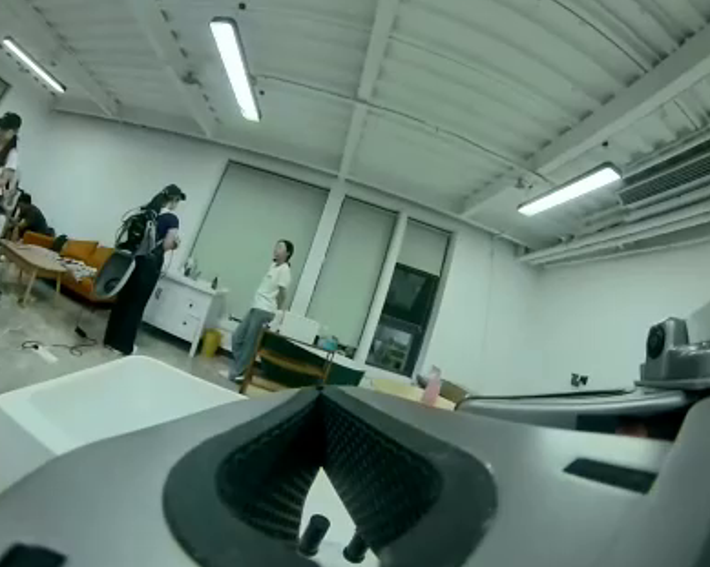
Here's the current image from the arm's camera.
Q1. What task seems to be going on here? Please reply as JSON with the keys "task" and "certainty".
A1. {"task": "unclear; a gripper is held in a room where people are standing around", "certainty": "low"}

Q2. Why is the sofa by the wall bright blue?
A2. It's actually orange, not blue.

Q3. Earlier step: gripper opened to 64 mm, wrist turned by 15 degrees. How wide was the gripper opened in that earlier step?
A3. The gripper was opened to 64 mm.

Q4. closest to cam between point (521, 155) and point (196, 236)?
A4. Point (521, 155)

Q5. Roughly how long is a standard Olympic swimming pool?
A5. 50 metres.

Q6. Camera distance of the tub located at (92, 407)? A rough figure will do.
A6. 2ft

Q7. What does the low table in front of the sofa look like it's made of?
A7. Wood, by the look of it.

